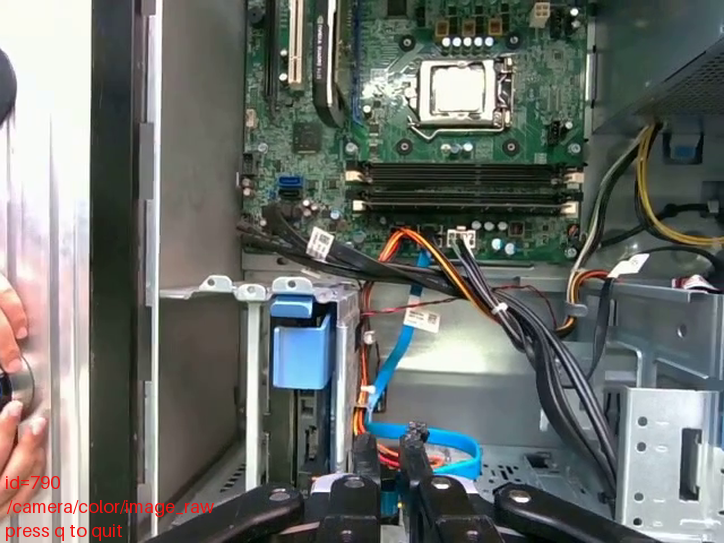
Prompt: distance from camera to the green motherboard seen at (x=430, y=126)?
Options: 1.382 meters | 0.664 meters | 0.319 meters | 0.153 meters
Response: 0.319 meters

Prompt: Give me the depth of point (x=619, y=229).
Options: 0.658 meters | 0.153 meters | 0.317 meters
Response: 0.317 meters

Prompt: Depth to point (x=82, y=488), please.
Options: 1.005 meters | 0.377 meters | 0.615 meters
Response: 0.377 meters

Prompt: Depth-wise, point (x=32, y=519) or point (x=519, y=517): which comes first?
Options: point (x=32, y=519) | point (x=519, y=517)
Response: point (x=519, y=517)

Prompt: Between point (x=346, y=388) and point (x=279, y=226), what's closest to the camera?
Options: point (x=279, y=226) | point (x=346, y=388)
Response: point (x=346, y=388)

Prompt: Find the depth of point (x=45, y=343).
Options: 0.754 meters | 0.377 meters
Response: 0.377 meters

